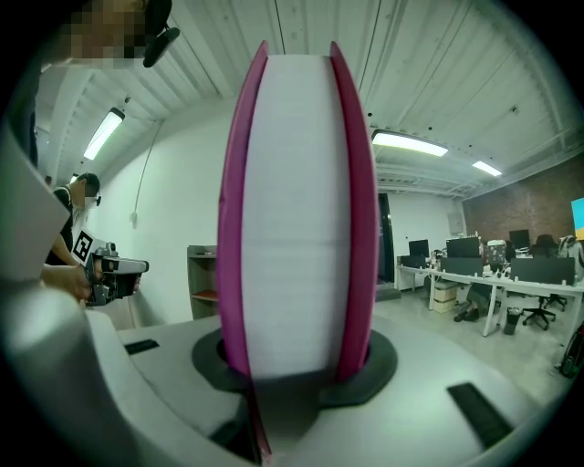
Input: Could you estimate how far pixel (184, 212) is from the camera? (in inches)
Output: 33.6 in from the camera.
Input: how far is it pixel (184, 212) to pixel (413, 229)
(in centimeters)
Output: ~428.8 cm
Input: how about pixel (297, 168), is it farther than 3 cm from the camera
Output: yes
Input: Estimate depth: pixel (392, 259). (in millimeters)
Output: Approximately 2856 mm.
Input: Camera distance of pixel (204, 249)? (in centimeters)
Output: It's roughly 72.2 cm from the lens.
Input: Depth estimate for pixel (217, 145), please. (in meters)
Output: Depth: 0.893 m.
